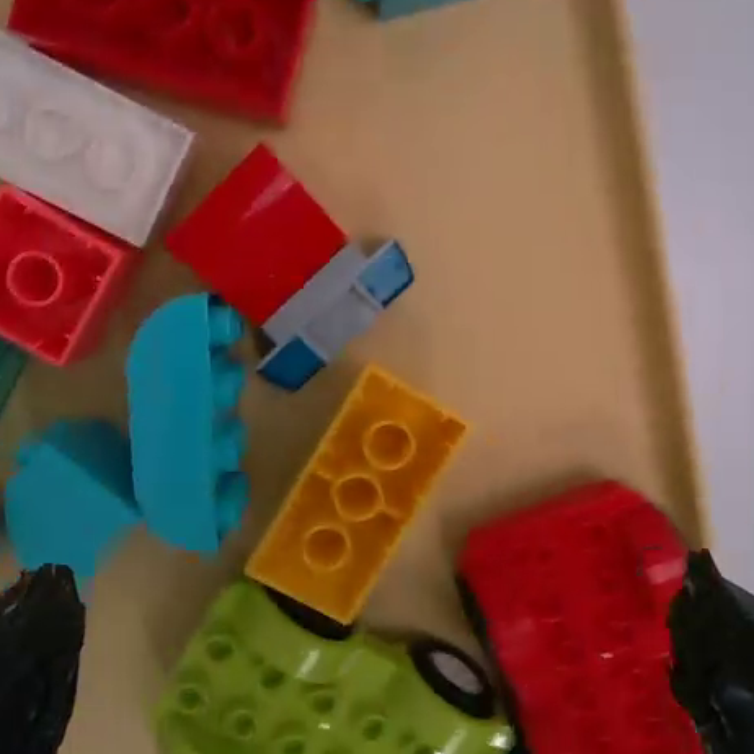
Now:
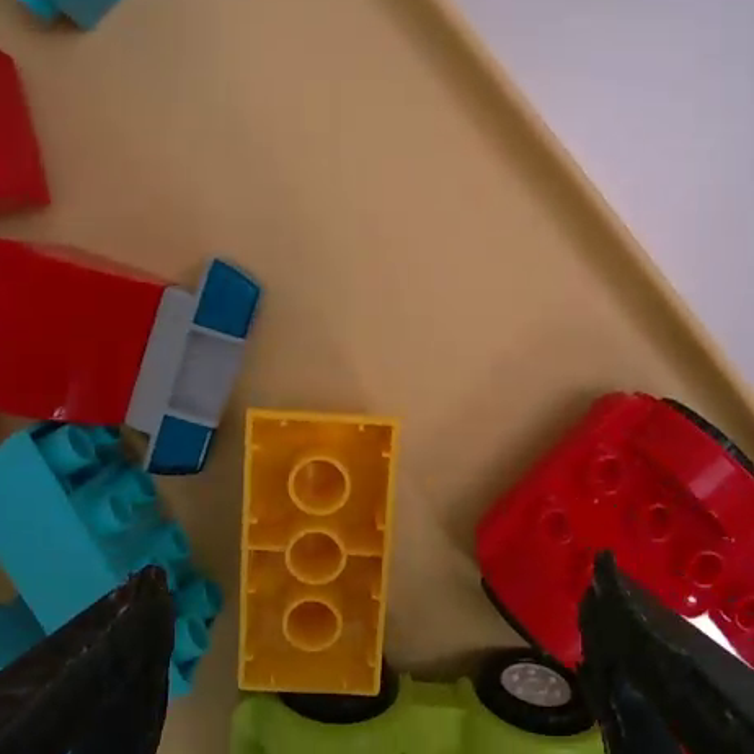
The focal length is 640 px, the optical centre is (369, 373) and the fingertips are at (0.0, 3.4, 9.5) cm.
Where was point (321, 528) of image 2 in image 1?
[373, 478]
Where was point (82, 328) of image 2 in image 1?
[279, 240]
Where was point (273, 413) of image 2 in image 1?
[387, 375]
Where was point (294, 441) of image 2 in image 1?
[387, 404]
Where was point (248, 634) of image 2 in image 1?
[275, 533]
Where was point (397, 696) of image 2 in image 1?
[354, 634]
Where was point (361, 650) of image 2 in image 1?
[351, 585]
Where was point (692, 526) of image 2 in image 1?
[631, 601]
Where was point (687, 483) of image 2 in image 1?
[645, 568]
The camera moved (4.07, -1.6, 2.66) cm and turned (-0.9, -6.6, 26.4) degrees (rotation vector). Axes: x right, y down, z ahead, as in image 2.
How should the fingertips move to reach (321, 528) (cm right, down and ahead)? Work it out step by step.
In image 1: (373, 478)
Lens distortion: small
With the camera's turn undone = (373, 478) rotated by (0.9, 6.6, -26.4) degrees = (489, 440)
Parallax in x = 489 - 321 = 168 px
Pixels from centre = 489 - 369 = 120 px
Depth = (focal length * move right - pixels from centre * move ahead) / parallax = (640 * 4.07 - 120 * 2.66) / 168 = (2604.8 - 319.2) / 168 = 2285.6 / 168 = 13.6 cm
Right of the camera = (x - centre x) * depth / focal length = (321 - 369) * 13.6 / 640 = -1.0 cm
Down from the camera = (y - centre y) * depth / focal length = (528 - 373) * 13.6 / 640 = 3.3 cm
From the fingertips = (right, down, depth) - fingertips = (-1.0, 3.3, 13.6) - (0.0, 3.4, 9.5) = (-1.0, -0.1, 4.1) cm
Would closing now pinch that exact spot? no
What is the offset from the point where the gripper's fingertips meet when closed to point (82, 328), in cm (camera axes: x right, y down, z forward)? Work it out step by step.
In image 1: (279, 240)
Lens distortion: small
With the camera's turn undone = (279, 240) rotated by (0.9, 6.6, -26.4) degrees = (299, 269)
Parallax in x = 299 - 82 = 217 px
Pixels from centre = 299 - 369 = -70 px
Depth = (focal length * move right - pixels from centre * move ahead) / parallax = (640 * 4.07 - (-70) * 2.66) / 217 = (2604.8 - (-186.2)) / 217 = 2791 / 217 = 12.9 cm
Right of the camera = (x - centre x) * depth / focal length = (82 - 369) * 12.9 / 640 = -5.8 cm
Down from the camera = (y - centre y) * depth / focal length = (328 - 373) * 12.9 / 640 = -0.9 cm
From the fingertips = (right, down, depth) - fingertips = (-5.8, -0.9, 12.9) - (0.0, 3.4, 9.5) = (-5.8, -4.3, 3.4) cm
Would closing now pinch that exact spot? no
